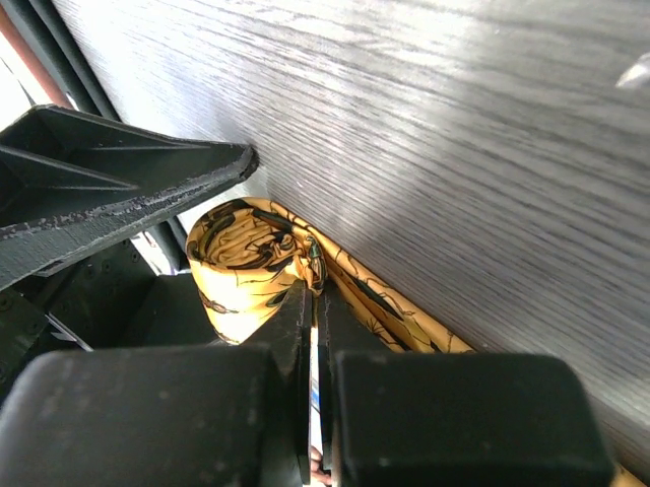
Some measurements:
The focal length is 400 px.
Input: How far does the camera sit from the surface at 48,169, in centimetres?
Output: about 13.0 centimetres
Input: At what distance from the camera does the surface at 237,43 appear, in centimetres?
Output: about 10.2 centimetres
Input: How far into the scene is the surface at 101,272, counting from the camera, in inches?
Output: about 6.9 inches
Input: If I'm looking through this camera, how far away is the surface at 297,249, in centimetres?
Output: about 13.8 centimetres
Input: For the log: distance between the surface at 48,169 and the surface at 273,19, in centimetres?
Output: about 9.5 centimetres
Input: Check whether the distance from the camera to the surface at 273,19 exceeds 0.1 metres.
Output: no
